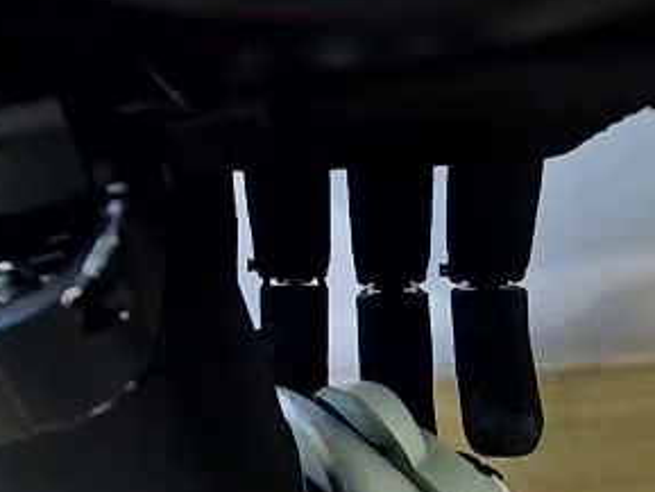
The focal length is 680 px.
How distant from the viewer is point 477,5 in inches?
2.00

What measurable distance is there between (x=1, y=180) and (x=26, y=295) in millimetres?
10

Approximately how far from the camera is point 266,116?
0.204ft

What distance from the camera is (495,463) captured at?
219 millimetres

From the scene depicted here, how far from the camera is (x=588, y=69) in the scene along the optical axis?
0.185ft

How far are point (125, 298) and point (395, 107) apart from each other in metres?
0.03

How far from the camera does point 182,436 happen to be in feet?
0.20

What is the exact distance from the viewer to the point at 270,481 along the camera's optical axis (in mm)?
70

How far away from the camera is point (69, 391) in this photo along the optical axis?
56 millimetres

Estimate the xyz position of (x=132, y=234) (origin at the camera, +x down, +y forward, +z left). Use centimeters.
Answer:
(-0.1, 5.8, 1.7)

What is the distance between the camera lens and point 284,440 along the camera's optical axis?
7.5 centimetres

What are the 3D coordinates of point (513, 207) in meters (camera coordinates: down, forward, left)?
(-0.007, 0.133, -0.035)

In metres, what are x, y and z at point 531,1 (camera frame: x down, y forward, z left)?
(-0.016, 0.051, -0.014)

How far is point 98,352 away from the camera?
0.184 ft
